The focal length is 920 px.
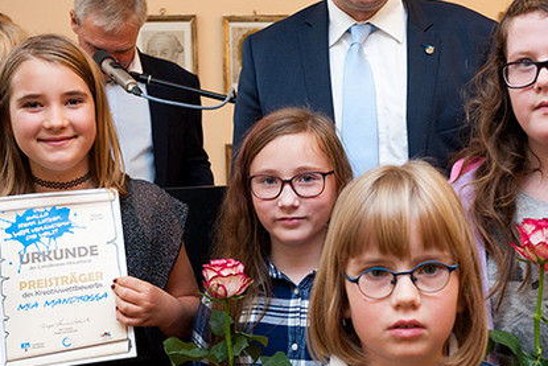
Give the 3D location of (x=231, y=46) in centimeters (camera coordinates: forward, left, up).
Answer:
(450, 20, 66)

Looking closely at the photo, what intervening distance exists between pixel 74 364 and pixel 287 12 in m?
3.15

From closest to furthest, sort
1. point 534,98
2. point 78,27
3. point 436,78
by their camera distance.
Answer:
point 534,98, point 436,78, point 78,27

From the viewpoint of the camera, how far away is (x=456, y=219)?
1262mm

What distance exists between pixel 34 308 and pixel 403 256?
2.41 feet

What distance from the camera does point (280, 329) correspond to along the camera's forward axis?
1.72 meters

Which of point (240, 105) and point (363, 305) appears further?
point (240, 105)

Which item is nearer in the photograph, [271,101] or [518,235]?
[518,235]

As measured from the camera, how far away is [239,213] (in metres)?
1.84

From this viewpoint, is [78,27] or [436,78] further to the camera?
[78,27]

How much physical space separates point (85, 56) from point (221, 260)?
1.78 ft

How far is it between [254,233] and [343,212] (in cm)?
57

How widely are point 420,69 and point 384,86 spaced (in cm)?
10

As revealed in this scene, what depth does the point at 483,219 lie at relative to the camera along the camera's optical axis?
5.26 feet

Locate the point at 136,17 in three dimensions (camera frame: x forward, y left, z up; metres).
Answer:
(3.47, 0.51, 0.61)

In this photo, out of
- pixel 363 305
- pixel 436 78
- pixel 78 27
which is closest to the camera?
pixel 363 305

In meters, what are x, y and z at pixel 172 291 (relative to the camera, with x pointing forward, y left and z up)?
(1.92, 0.21, -0.23)

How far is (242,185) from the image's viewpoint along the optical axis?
6.09ft

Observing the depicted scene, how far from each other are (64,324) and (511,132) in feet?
2.87

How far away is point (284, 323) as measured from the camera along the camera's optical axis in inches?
67.7

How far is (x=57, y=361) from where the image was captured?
162 centimetres

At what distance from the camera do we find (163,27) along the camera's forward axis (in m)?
4.47

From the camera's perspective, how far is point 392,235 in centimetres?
122
